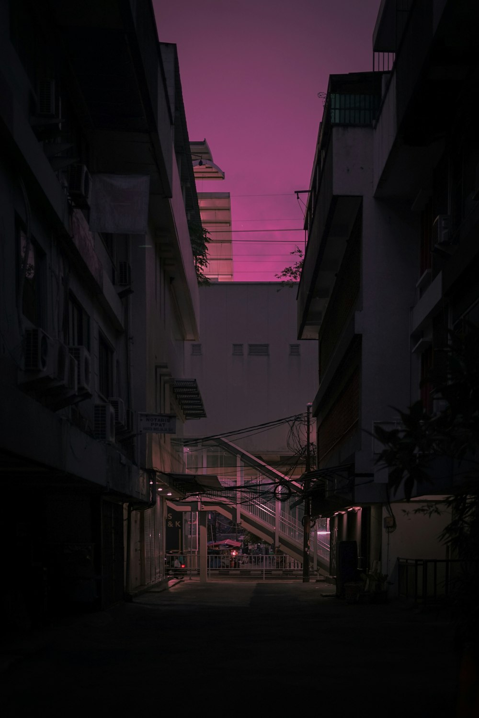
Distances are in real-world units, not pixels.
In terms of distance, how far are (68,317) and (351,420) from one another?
34.8 ft

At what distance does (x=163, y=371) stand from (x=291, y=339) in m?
23.5

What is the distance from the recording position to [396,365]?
20.7 meters

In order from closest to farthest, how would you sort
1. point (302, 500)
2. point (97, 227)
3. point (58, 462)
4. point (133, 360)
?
point (58, 462)
point (97, 227)
point (133, 360)
point (302, 500)

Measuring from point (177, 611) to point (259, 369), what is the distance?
3220 centimetres

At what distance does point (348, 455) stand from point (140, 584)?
28.1 feet

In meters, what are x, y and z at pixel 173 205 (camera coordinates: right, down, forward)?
(-1.83, -4.24, 26.25)

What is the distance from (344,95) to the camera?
880 inches

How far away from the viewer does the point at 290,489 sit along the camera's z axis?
29266 millimetres

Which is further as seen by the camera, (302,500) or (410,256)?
(302,500)

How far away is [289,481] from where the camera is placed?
96.8 ft

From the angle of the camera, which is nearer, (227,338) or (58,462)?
(58,462)

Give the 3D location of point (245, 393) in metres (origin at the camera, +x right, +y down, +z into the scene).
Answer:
(0.31, 1.90, 52.78)

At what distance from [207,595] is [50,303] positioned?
1651cm

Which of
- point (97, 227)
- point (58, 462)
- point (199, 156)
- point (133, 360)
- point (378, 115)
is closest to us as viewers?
point (58, 462)

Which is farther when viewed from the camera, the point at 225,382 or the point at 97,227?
the point at 225,382

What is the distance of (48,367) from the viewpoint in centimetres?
1142

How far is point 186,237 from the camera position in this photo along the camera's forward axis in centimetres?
3189

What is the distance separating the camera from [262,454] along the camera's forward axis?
52.0 meters

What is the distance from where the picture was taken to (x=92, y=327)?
18.5 metres

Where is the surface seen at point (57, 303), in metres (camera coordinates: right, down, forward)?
(-2.85, -0.87, 14.90)

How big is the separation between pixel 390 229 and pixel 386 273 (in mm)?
979

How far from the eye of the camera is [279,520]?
39906 millimetres
